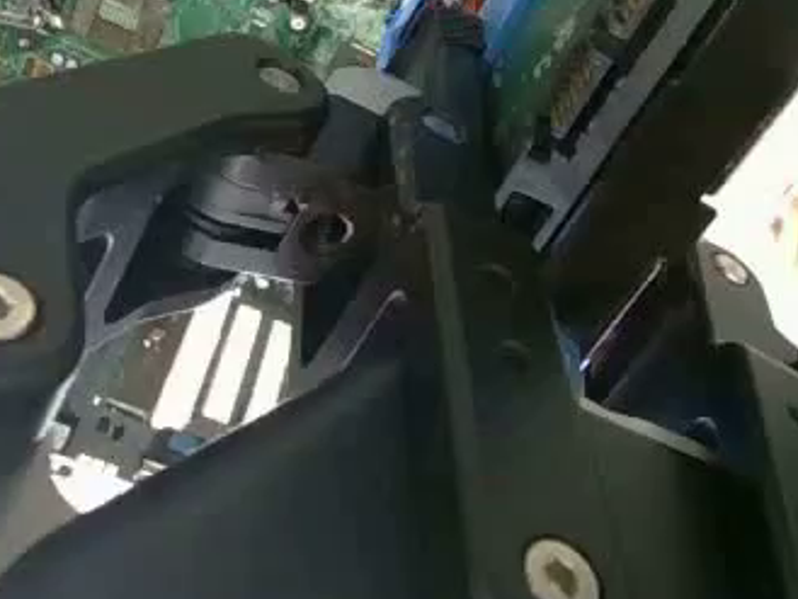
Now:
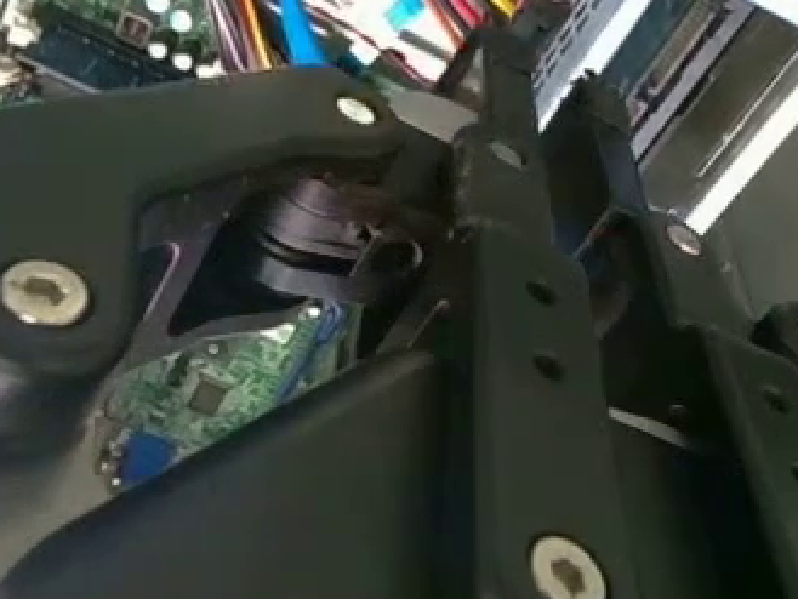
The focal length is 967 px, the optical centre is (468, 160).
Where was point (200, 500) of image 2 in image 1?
on the gripper
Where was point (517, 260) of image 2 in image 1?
on the gripper
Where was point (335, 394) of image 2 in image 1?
on the gripper
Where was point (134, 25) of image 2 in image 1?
out of view
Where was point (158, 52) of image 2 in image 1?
out of view
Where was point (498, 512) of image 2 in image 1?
on the gripper
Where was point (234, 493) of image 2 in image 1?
on the gripper
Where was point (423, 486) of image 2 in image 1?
on the gripper
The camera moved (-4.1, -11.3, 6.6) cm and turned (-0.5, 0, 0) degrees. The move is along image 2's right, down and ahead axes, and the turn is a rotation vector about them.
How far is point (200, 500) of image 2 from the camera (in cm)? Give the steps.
In image 1: it moves with the camera, so can't triangulate
Estimated depth: about 6.4 cm
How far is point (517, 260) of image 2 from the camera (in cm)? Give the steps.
In image 1: it moves with the camera, so can't triangulate
Estimated depth: about 9.3 cm
